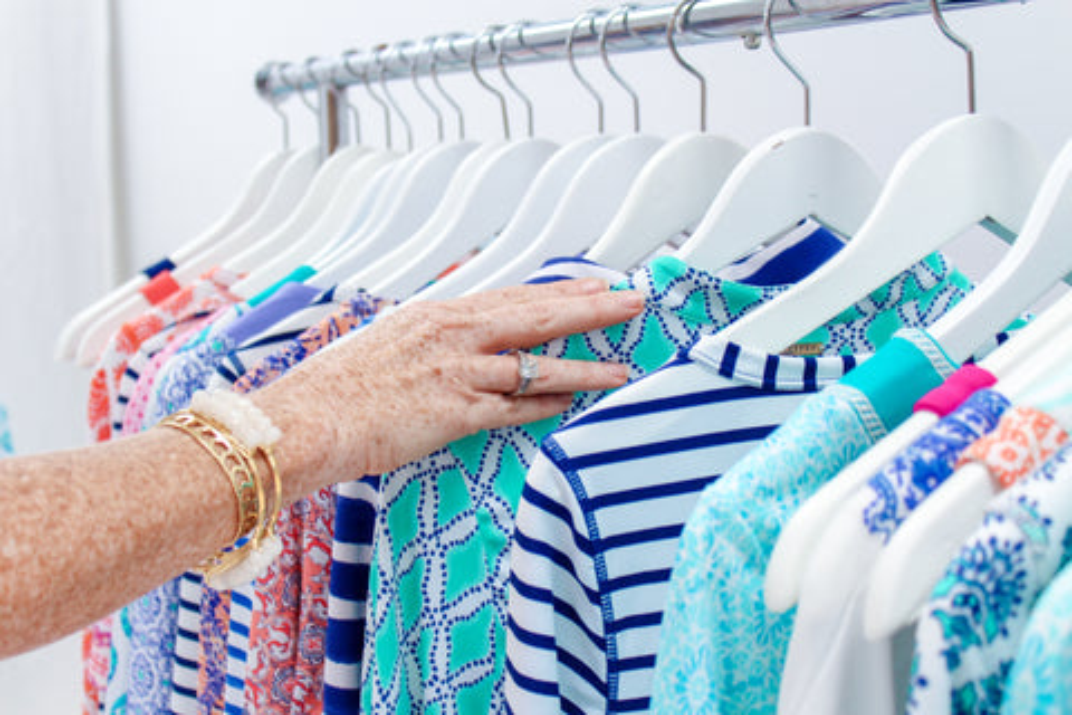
Q1. Measure longest side of the beaded bracelet @ column 244, row 477. Use cm.
A1. 8.1 centimeters.

Q2. please estimate depth for the white wooden hanger @ column 910, row 222
Use cm.
A2. 72.4 centimeters.

Q3. distance from camera to the gold bangle @ column 226, row 463 (cm)?
A3. 71.7 centimeters.

